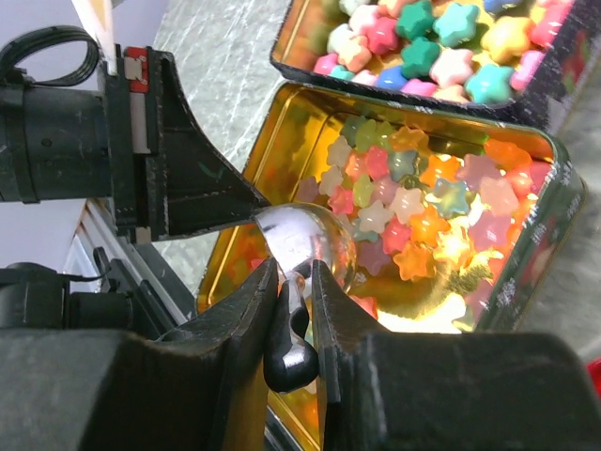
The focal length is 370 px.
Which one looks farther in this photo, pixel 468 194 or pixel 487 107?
pixel 468 194

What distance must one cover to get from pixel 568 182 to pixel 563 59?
4.8 centimetres

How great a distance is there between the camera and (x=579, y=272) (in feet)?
0.519

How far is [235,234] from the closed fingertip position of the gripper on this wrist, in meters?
0.122

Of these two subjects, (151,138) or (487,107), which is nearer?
(487,107)

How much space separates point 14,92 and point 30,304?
0.804 feet

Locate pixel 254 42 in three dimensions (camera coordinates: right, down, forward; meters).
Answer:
(-0.053, -0.180, 0.366)

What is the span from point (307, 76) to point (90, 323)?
329mm

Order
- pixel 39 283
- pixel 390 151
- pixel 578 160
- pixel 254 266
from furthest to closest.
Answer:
pixel 39 283
pixel 254 266
pixel 390 151
pixel 578 160

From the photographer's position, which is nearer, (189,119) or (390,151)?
(189,119)

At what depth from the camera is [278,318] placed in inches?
4.29

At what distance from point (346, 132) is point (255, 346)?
0.614 feet

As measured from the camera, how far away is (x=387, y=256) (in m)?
0.213

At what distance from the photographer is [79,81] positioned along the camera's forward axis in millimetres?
172

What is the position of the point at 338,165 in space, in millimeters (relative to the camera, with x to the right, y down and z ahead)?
(21, -39, 248)

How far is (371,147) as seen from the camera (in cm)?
23.0

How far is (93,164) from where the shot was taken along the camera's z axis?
0.175 meters

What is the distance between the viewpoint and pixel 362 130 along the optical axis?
236mm

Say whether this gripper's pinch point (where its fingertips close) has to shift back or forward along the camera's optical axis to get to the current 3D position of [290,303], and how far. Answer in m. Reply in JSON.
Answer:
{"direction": "back", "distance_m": 0.036}

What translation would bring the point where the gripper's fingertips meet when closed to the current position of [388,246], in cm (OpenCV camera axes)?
(5.2, -0.5, 6.4)

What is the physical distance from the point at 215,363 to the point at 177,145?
16.7 centimetres

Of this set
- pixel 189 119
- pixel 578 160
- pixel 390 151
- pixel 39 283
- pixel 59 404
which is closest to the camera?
pixel 59 404

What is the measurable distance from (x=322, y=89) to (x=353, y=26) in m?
0.075

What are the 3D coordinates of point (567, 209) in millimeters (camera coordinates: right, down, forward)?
(108, -6, 151)

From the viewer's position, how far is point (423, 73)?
212 millimetres

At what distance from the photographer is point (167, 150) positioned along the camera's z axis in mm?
194

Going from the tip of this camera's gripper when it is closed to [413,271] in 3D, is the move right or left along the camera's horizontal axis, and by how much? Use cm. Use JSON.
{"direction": "right", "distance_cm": 6.3}
